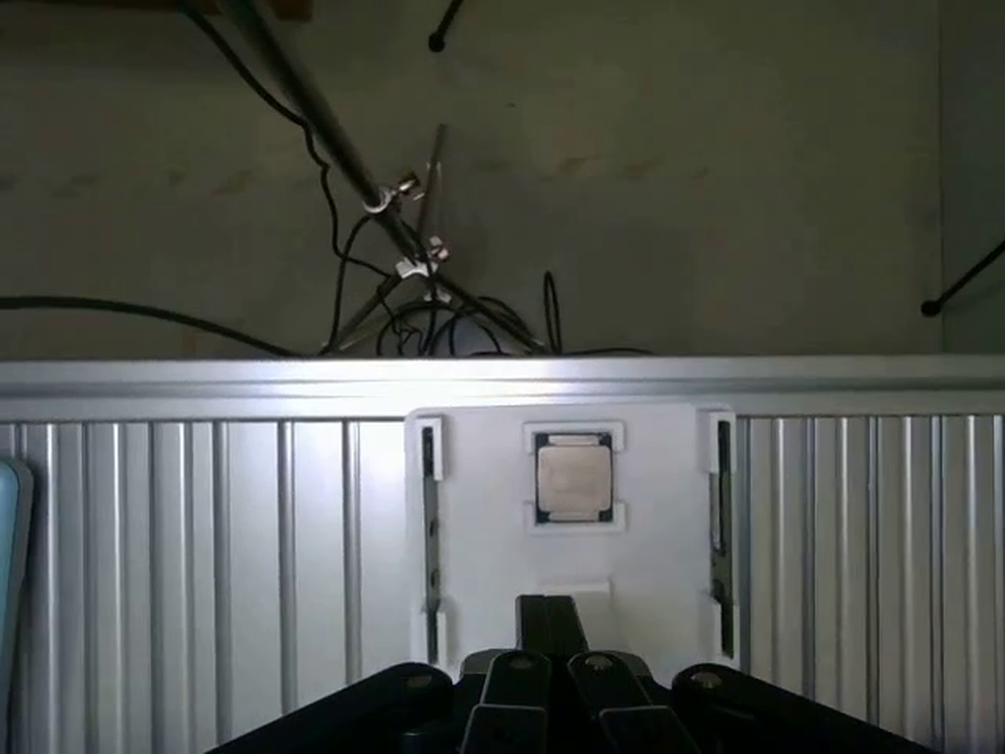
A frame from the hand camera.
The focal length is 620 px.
I'm about to grab the square silver processor chip. How wide is it?
(1) 29 mm
(2) 43 mm
(3) 19 mm
(4) 65 mm
2
What distance separates the square silver processor chip from the camera?
(1) 116 mm
(2) 67 mm
(3) 203 mm
(4) 354 mm
4
